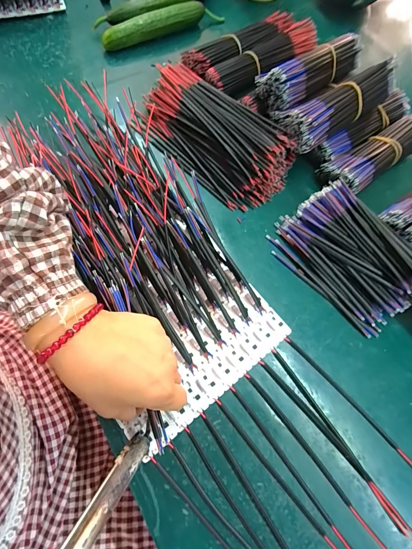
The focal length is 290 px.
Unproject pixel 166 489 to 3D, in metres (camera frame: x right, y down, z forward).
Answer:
(-0.038, 0.194, 0.257)

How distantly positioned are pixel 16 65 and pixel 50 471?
54.6 cm

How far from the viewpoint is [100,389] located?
19.7 cm

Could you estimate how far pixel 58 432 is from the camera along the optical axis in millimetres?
312

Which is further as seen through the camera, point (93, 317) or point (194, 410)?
point (194, 410)

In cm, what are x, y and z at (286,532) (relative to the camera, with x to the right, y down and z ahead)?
(6.8, 22.8, 26.6)

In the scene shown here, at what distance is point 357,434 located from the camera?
307 mm

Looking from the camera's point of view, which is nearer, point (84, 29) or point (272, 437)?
point (272, 437)

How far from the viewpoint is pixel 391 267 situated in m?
0.350

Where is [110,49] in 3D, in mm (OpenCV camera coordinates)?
(-148, -340, 416)

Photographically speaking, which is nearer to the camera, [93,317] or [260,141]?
[93,317]

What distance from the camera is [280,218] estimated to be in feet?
1.205

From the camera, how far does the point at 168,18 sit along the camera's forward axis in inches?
16.93

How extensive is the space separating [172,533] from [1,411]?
0.203 meters

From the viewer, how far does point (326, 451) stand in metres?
0.296

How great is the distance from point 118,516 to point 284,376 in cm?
25.8

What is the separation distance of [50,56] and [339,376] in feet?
1.881

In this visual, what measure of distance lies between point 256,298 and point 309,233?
0.104 meters

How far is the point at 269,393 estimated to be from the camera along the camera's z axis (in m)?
0.303

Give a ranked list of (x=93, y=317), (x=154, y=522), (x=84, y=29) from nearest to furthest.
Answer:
1. (x=93, y=317)
2. (x=154, y=522)
3. (x=84, y=29)

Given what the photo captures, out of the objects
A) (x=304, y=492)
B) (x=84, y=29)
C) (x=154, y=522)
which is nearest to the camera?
(x=154, y=522)

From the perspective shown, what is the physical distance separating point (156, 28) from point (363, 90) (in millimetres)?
309

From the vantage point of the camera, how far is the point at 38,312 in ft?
0.597
